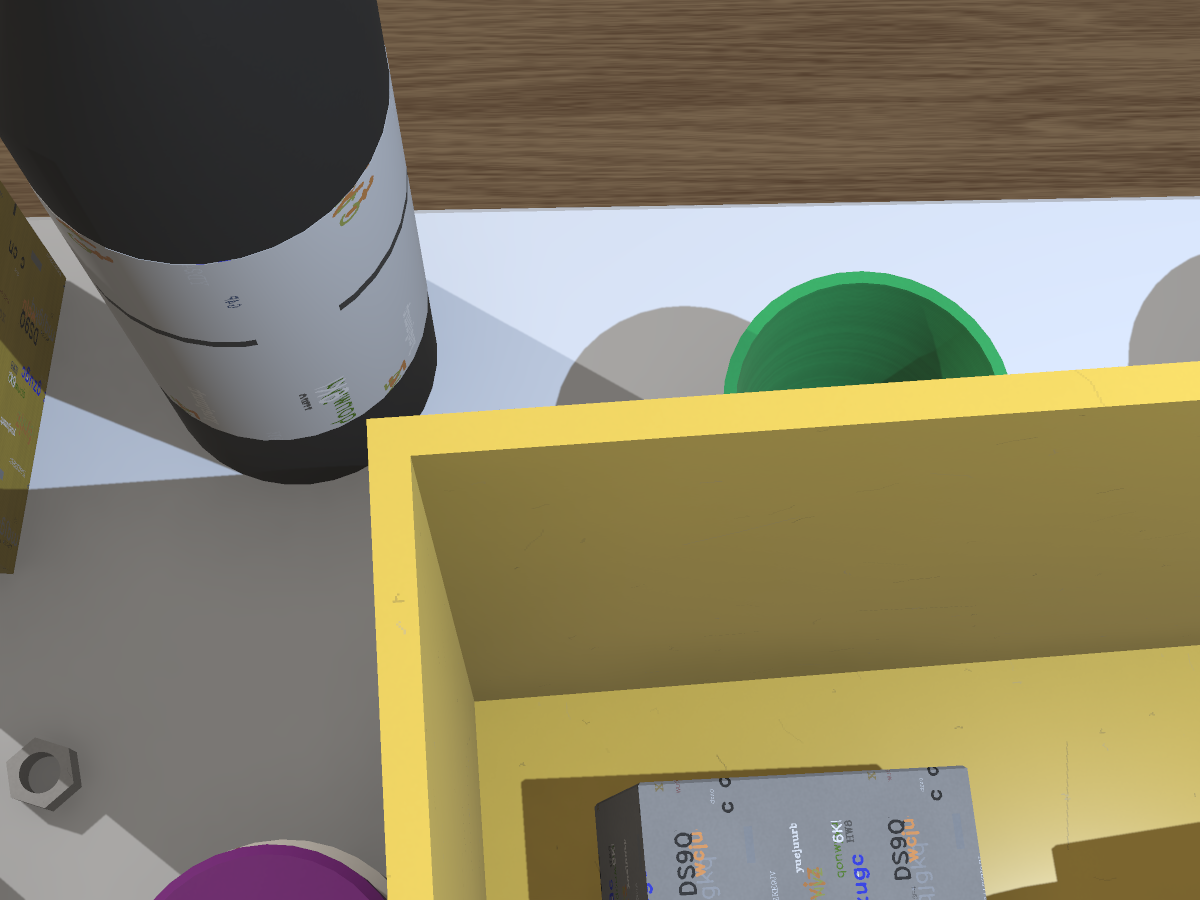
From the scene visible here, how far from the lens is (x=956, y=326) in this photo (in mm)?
407

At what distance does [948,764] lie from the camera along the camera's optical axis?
0.454 metres

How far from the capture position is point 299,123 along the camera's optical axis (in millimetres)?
301

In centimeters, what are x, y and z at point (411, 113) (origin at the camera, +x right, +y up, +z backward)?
(-16.7, 29.7, -151.9)

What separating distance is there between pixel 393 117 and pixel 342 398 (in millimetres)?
92

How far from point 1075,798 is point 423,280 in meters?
0.217

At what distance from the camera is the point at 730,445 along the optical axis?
0.842 feet

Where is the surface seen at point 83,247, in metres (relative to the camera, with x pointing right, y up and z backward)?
(-0.103, 0.040, -0.343)

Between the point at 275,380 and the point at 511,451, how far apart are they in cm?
15.9

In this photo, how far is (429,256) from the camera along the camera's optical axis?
49.7cm

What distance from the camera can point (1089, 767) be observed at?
0.454 meters

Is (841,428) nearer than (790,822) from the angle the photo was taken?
Yes

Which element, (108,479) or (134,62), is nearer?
(134,62)

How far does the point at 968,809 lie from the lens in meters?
0.412

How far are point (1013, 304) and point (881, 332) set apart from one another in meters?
0.087

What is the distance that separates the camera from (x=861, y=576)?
0.350 metres

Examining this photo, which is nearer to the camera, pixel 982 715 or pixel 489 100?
pixel 982 715
